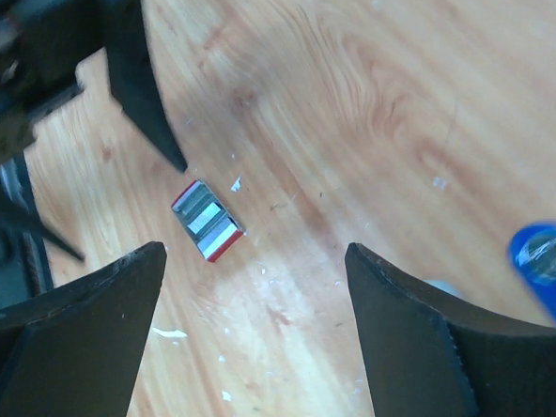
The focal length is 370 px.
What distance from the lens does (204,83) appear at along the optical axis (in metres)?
0.362

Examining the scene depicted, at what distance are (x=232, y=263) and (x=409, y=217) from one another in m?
0.142

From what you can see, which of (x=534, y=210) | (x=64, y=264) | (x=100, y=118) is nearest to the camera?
(x=534, y=210)

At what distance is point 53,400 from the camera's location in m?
0.074

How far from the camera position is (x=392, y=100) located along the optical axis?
0.280 metres

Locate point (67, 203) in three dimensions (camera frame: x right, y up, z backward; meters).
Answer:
(-0.235, 0.006, -0.399)

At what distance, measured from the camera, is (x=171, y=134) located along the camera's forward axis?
0.796 ft

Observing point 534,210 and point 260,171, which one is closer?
point 534,210

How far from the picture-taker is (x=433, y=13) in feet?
0.933

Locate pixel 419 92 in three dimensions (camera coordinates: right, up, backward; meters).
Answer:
(0.106, 0.087, -0.274)

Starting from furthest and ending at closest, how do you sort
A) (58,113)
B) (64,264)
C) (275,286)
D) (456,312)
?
(58,113) > (64,264) > (275,286) > (456,312)

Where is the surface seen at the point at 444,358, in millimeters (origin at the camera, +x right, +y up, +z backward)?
(32, -28, -70)

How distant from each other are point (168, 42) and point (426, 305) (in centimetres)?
40.7

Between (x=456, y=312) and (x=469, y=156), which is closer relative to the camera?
(x=456, y=312)

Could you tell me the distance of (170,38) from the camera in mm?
399

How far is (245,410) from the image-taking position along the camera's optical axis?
26.5cm

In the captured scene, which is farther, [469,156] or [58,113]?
[58,113]

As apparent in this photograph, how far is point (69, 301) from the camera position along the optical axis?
0.279 ft

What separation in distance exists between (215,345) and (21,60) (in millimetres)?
228

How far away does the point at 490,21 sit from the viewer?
266 mm

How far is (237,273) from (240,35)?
9.21 inches

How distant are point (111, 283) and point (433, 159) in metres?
0.228

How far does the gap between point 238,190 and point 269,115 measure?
0.071m
